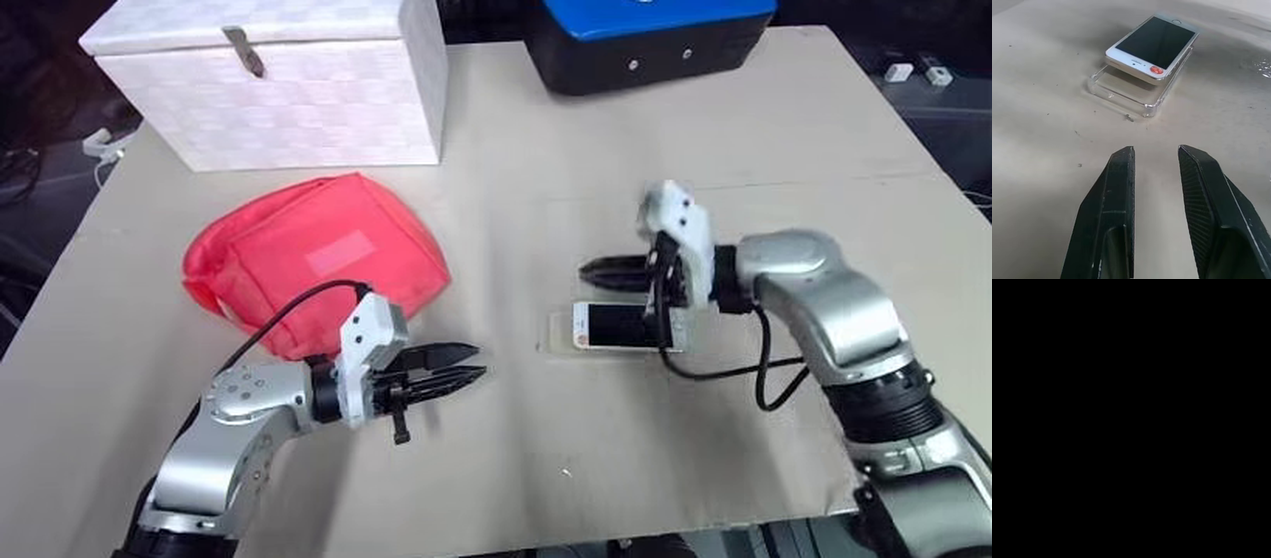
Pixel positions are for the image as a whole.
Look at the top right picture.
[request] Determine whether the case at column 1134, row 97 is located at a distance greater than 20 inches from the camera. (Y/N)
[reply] N
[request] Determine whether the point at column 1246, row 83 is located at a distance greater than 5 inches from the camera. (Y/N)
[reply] Y
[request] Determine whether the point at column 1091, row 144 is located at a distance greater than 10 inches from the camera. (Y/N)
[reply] N
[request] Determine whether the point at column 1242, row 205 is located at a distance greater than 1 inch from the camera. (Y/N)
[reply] Y
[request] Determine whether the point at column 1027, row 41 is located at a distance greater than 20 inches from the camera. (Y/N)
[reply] N
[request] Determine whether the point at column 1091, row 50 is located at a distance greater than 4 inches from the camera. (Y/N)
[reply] Y
